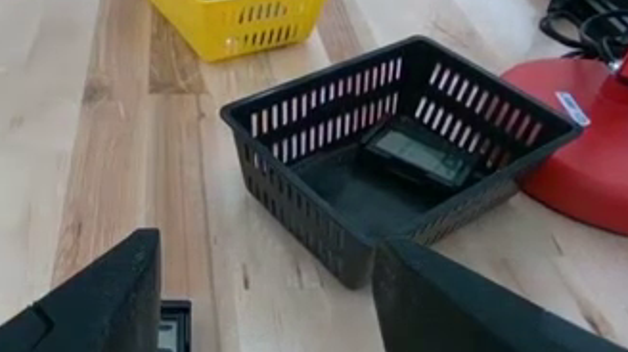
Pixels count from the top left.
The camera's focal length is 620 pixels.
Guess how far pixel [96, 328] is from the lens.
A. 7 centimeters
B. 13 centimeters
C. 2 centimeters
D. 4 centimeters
A
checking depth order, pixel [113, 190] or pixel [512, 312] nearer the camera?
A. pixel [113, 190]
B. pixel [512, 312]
B
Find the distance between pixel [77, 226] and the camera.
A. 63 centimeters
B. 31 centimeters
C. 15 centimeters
B
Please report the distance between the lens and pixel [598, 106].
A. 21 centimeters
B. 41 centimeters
B
